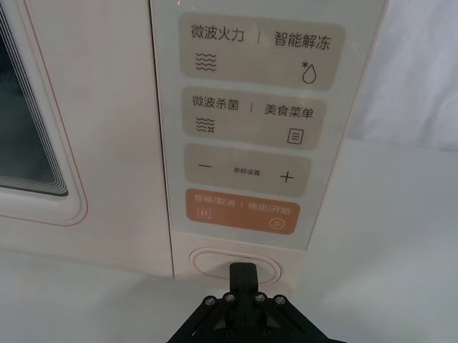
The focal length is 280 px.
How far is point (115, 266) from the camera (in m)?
0.203
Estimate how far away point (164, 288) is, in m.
0.206
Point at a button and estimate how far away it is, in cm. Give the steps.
Position in the image: (258, 171)
Opposite edges: (185, 161), (307, 179)
Size in the image = sqrt((307 - 185)**2 + (179 - 161)**2) = 123 px
Actual size ~ 5.8 cm
Depth = focal length * actual size / size in the image = 280 * 5.8 / 123 = 13.2 cm
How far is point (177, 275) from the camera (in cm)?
19.2
